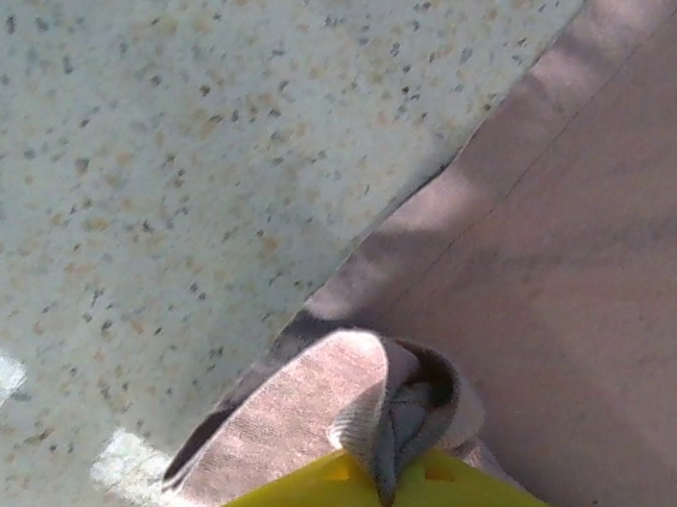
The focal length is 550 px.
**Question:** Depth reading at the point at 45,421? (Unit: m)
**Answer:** From the lens, the point at 45,421 is about 0.144 m away.

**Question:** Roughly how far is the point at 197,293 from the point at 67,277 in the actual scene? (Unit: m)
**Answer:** From the point at 197,293 to the point at 67,277 it is 0.030 m.

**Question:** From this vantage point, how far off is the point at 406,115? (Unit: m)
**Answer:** From the viewpoint of this photo, the point at 406,115 is 0.143 m away.

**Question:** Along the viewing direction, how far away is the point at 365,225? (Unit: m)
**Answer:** Relative to the camera, the point at 365,225 sits at a depth of 0.148 m.

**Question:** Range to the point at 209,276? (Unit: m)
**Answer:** The point at 209,276 lies at roughly 0.143 m from the camera.

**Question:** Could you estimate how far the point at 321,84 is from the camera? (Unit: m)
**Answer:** The distance between the lens and the point at 321,84 is 0.136 m.

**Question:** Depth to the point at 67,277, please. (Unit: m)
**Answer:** The camera sees the point at 67,277 at a depth of 0.136 m.

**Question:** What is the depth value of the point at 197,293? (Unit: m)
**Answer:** The image puts the point at 197,293 at a depth of 0.144 m.

